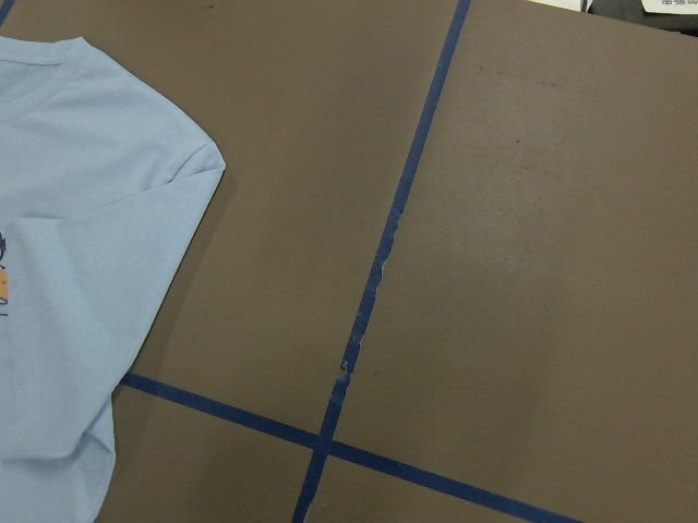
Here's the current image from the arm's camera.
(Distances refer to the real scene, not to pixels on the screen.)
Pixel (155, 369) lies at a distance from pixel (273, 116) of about 22.1cm.
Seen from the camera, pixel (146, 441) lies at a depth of 35.5cm.
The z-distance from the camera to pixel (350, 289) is 37.8cm.
